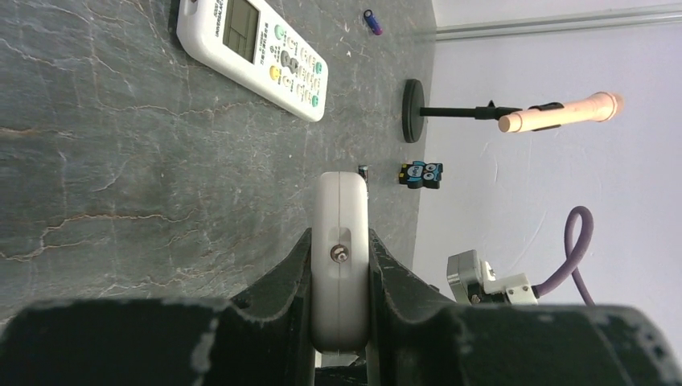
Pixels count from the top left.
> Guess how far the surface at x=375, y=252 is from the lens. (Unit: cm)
11.5cm
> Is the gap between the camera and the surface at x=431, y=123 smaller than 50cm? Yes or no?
No
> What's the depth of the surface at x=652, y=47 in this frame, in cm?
74.6cm
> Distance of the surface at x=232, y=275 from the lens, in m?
0.219m
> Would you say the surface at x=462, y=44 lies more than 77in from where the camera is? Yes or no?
No
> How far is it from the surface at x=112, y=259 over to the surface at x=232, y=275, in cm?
8.1cm
